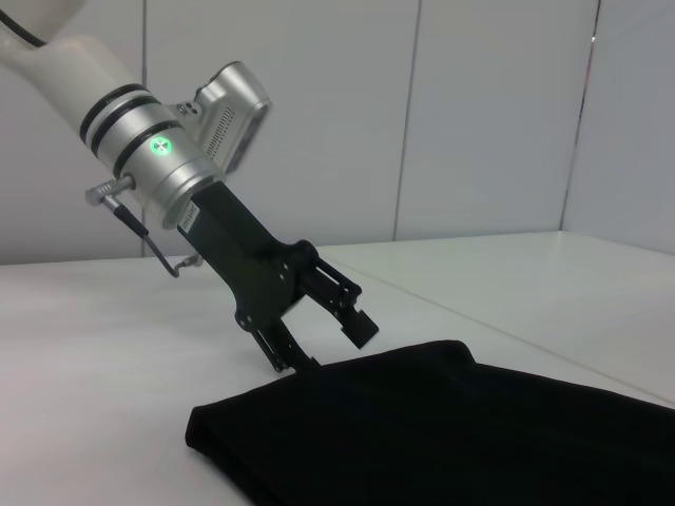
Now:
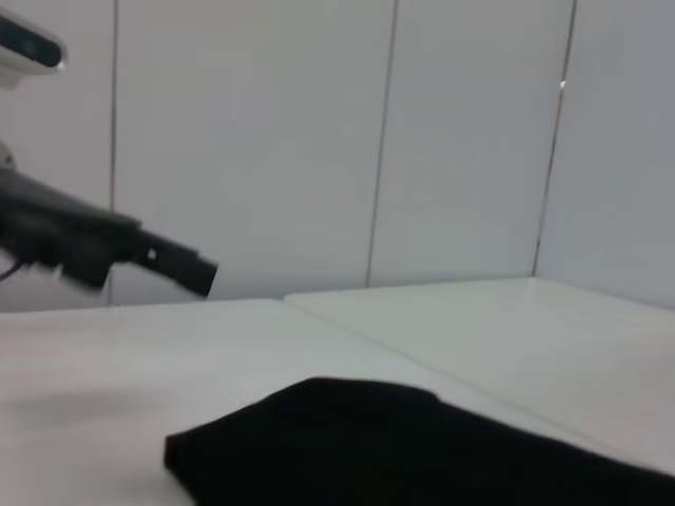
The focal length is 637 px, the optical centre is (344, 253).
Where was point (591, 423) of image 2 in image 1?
[622, 364]
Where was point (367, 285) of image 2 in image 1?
[394, 237]
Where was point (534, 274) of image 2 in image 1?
[561, 227]
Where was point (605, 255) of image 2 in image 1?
[635, 207]
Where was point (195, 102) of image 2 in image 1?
[223, 55]
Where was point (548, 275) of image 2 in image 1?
[576, 228]
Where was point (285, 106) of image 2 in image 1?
[311, 58]
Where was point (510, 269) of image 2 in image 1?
[538, 223]
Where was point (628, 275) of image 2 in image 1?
[657, 227]
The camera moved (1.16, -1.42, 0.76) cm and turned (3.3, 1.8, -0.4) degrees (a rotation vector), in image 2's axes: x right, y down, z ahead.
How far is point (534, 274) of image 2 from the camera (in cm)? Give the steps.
In image 1: (561, 227)
Lens distortion: small
With the camera's turn undone = (561, 227) rotated by (-3.3, -1.8, 0.4) degrees = (539, 265)
Parallax in y = 265 - 274 = -9 px, too small to triangulate
Depth by eye: about 124.4 cm
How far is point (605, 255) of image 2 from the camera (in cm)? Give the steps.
In image 1: (635, 207)
Lens distortion: small
With the camera's turn undone = (635, 207) rotated by (-3.3, -1.8, 0.4) degrees = (611, 246)
Parallax in y = 246 - 255 = -9 px, too small to triangulate
Depth by eye: about 113.5 cm
